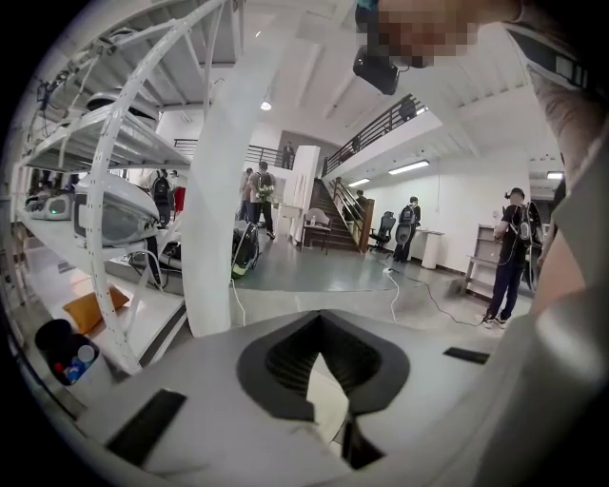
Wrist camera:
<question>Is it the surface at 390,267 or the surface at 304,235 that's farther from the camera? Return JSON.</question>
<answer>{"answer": "surface at 304,235"}</answer>
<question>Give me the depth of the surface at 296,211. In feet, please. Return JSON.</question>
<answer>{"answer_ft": 8.0}</answer>
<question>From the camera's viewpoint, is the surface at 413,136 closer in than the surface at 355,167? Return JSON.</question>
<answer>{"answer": true}</answer>
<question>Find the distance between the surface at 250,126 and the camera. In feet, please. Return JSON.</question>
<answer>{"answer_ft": 2.1}</answer>
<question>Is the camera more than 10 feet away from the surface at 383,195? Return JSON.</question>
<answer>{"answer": true}</answer>
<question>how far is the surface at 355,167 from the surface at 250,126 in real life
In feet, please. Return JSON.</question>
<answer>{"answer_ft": 11.4}</answer>
